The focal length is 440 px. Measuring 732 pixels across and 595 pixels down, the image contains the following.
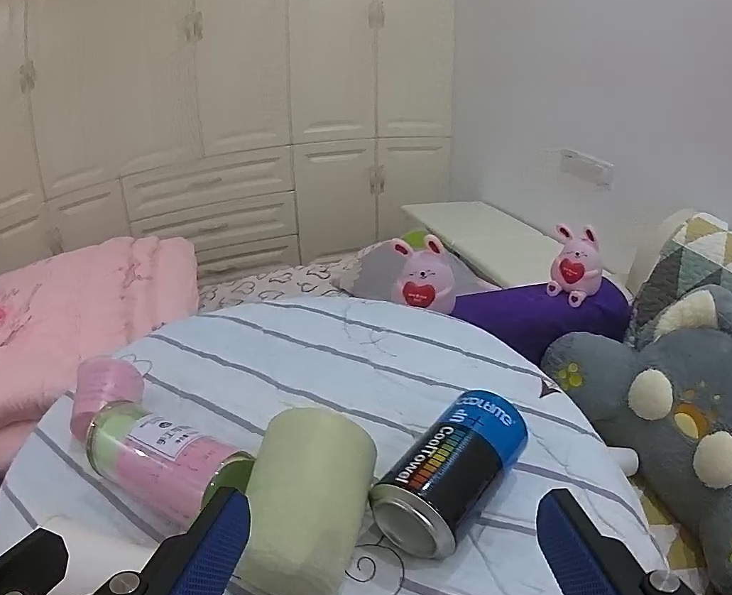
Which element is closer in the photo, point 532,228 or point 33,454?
point 33,454

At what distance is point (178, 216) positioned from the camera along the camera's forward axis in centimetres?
186.2

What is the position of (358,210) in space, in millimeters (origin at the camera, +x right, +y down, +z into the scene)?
(-37, -429, 2127)

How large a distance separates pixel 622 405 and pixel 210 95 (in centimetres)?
186.2

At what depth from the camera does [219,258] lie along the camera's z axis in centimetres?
200.0

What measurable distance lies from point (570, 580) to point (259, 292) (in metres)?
1.53

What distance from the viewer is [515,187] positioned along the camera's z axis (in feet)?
5.48

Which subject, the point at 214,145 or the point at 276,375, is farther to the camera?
the point at 214,145

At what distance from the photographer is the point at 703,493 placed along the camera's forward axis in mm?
484

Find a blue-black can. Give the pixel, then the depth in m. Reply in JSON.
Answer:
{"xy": [449, 473], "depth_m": 0.233}

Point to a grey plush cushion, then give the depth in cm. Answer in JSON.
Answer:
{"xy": [706, 434], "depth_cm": 51.9}

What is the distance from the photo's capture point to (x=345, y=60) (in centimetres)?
178.9

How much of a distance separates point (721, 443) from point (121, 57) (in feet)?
7.44

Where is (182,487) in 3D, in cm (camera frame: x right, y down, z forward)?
(-11.3, 11.0, 23.1)

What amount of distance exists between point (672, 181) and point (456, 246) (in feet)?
2.35

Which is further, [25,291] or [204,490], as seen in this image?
[25,291]

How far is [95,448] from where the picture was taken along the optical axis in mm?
266

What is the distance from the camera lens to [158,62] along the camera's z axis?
1541 mm

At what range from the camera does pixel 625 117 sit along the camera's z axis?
1054 millimetres
